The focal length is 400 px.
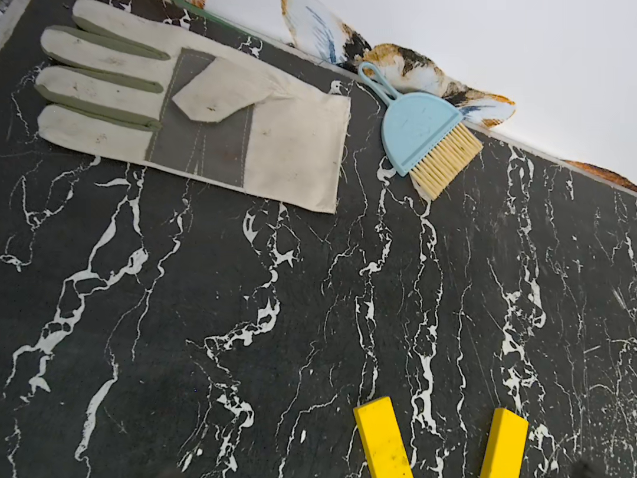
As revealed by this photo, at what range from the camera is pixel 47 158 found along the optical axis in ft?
1.116

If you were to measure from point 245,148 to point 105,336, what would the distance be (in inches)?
7.04

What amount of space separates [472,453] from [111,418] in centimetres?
28.3

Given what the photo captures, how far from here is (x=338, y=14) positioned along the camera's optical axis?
1.385 feet

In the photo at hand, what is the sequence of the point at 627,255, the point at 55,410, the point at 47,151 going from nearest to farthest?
1. the point at 55,410
2. the point at 47,151
3. the point at 627,255

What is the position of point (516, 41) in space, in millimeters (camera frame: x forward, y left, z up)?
(396, -209, 193)

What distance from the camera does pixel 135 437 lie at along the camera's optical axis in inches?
11.24

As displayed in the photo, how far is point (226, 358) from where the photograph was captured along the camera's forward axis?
1.030 feet

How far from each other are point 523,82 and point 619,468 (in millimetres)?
401

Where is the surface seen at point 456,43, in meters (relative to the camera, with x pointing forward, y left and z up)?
(0.415, -0.150, 0.195)

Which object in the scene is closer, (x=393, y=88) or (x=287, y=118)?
(x=287, y=118)

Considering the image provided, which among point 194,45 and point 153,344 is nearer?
point 153,344

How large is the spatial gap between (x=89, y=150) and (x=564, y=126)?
505 mm

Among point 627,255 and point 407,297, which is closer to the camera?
point 407,297

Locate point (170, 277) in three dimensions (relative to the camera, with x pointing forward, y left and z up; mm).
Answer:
(327, 110, -28)

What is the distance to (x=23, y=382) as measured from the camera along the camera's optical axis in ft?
0.938

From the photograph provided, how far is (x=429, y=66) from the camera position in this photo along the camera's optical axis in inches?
17.50

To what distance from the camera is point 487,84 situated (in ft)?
1.463

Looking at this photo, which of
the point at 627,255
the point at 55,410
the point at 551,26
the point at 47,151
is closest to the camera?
the point at 55,410

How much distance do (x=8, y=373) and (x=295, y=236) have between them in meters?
0.210

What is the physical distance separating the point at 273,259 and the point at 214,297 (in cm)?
5.5

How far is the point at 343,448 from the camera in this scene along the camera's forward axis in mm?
307

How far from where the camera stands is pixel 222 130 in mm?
376
